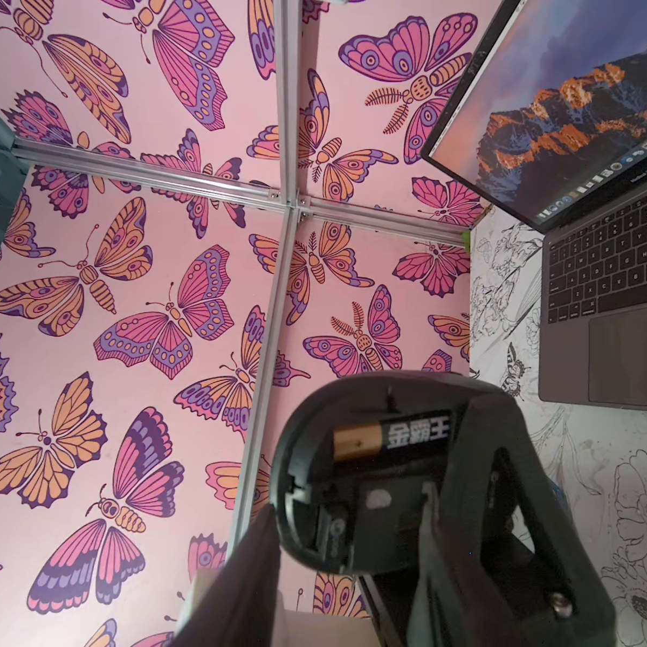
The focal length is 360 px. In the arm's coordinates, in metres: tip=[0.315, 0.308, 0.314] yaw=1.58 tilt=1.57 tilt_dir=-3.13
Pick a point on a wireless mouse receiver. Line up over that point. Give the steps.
Wireless mouse receiver: pixel (334, 529)
Spot straight below the gripper: right of the image
Gap right in the image ≈ -0.012 m
Gap up in the image ≈ 0.006 m
Image right, in the arm's axes = (cos(yaw), sin(yaw)) = (cos(1.58), sin(1.58)) = (-0.009, 1.000)
Image up, in the arm's axes = (-sin(yaw), cos(yaw)) = (-1.000, -0.009)
Move = gap right * image right + gap up * image up = -0.012 * (-0.009, 1.000) + 0.006 * (-1.000, -0.009) = (-0.006, -0.012) m
New position = tip + move = (0.315, 0.308) + (-0.006, -0.012) = (0.309, 0.296) m
Length of the move = sqrt((-0.006)^2 + (-0.012)^2) = 0.013 m
Lined up already (within 0.02 m)? 0.013 < 0.02, so yes
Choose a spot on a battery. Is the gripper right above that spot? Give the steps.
Battery: pixel (393, 439)
Spot straight below the gripper: right of the image
Gap right in the image ≈ 0.008 m (as if seen from straight overhead; perspective puts the point's pixel left of the landing spot)
Gap up in the image ≈ 0.023 m
Image right, in the arm's axes = (cos(yaw), sin(yaw)) = (cos(1.58), sin(1.58)) = (-0.009, 1.000)
Image up, in the arm's axes = (-sin(yaw), cos(yaw)) = (-1.000, -0.009)
Move = gap right * image right + gap up * image up = 0.008 * (-0.009, 1.000) + 0.023 * (-1.000, -0.009) = (-0.023, 0.008) m
New position = tip + move = (0.315, 0.308) + (-0.023, 0.008) = (0.292, 0.316) m
Length of the move = sqrt((-0.023)^2 + 0.008^2) = 0.024 m
Lined up (within 0.02 m)? 0.024 >= 0.02, so no
